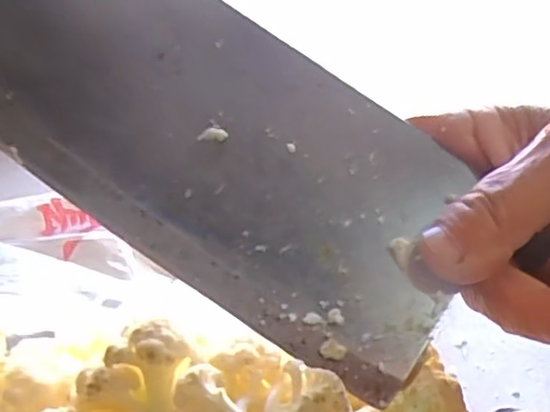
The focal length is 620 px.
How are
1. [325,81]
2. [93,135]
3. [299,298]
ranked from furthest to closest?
[325,81] > [93,135] > [299,298]

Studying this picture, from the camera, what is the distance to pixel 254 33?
0.696 feet

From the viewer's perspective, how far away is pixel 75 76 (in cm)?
19.3

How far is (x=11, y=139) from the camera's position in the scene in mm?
180

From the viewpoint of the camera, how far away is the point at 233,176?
0.181m

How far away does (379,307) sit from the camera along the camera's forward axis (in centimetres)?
16.4

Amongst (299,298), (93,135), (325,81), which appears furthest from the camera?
(325,81)

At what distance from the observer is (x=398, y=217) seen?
18.0cm

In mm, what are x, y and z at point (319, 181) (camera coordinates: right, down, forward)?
(14, -7, 182)

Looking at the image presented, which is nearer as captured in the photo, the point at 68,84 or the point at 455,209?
the point at 455,209

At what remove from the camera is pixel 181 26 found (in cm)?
20.9

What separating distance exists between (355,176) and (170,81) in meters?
0.062

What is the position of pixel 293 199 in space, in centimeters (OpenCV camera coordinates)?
(0.6, -0.2, 17.9)

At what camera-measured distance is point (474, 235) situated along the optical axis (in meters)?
0.161

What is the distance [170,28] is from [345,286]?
10.0 centimetres

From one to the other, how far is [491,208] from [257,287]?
6.6cm

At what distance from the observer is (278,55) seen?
0.207 meters

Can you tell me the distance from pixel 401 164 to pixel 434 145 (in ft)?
0.047

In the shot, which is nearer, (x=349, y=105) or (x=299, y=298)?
(x=299, y=298)

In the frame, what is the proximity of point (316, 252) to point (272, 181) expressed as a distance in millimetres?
26

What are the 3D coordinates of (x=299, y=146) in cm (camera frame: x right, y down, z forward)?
(0.8, -1.8, 18.9)

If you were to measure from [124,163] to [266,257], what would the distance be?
0.047 metres

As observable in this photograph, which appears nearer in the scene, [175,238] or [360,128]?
[175,238]
